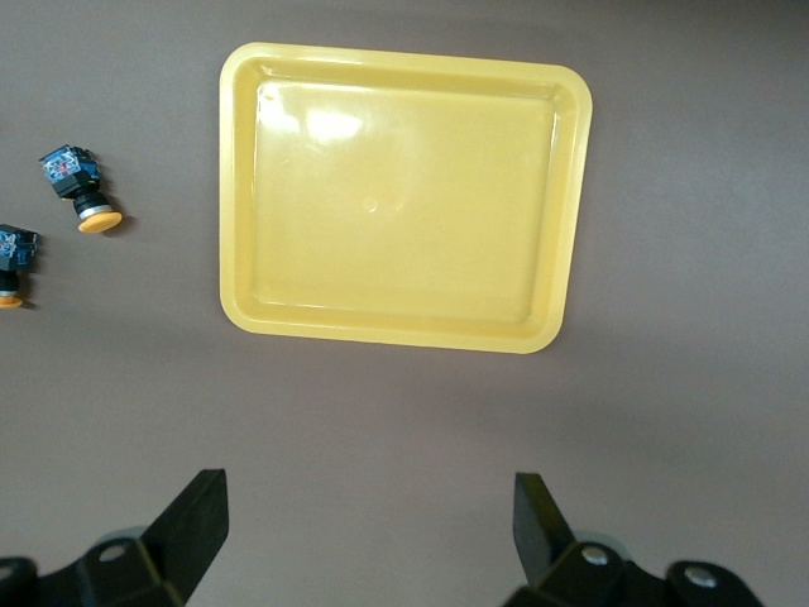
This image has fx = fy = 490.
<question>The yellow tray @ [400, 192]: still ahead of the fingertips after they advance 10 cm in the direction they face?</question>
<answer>Yes.</answer>
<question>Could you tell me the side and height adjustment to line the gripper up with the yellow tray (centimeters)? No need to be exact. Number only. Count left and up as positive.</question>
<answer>[-1, 13]</answer>
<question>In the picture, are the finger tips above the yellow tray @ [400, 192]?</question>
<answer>No.</answer>
